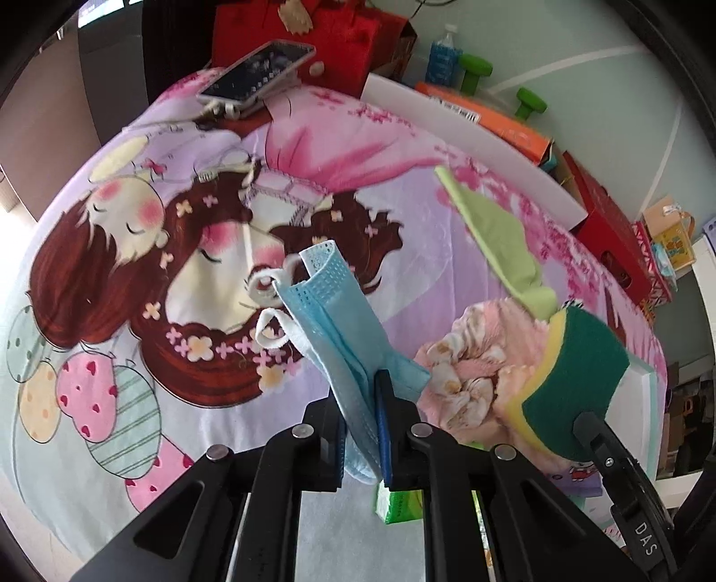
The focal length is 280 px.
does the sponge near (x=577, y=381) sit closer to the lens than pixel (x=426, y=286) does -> yes
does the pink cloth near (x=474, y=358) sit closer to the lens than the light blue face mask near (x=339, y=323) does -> no
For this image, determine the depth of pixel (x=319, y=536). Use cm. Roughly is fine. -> approx. 12 centimetres
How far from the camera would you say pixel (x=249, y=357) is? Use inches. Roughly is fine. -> approx. 6 inches
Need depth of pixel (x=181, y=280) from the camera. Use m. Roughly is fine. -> approx. 0.15 metres
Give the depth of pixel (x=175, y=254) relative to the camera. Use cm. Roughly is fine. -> approx. 16 centimetres
